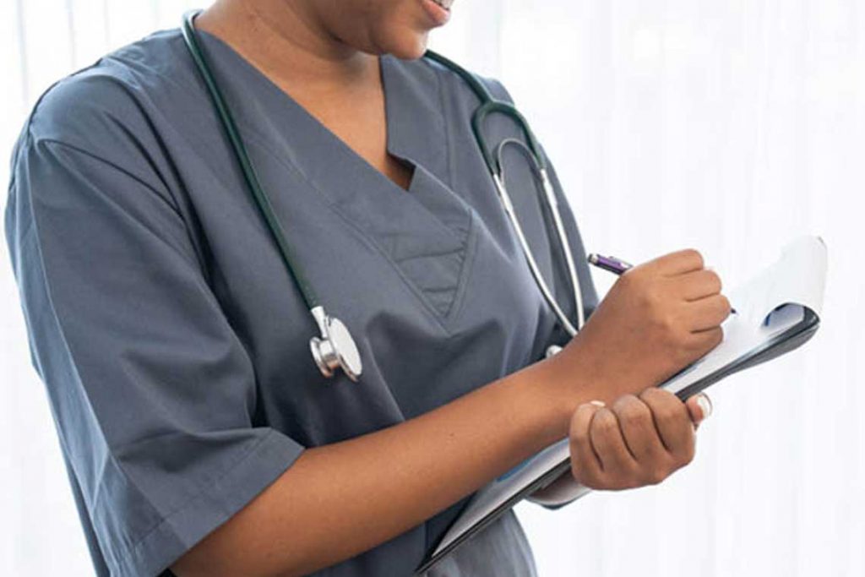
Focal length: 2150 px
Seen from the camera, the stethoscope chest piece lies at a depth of 1.61 m.
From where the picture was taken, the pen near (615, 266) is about 1.82 m away.
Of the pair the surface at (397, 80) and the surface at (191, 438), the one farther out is the surface at (397, 80).
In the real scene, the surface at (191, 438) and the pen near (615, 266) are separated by 0.42 m, point to point.
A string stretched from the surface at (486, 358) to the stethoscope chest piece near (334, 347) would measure 0.22 m.
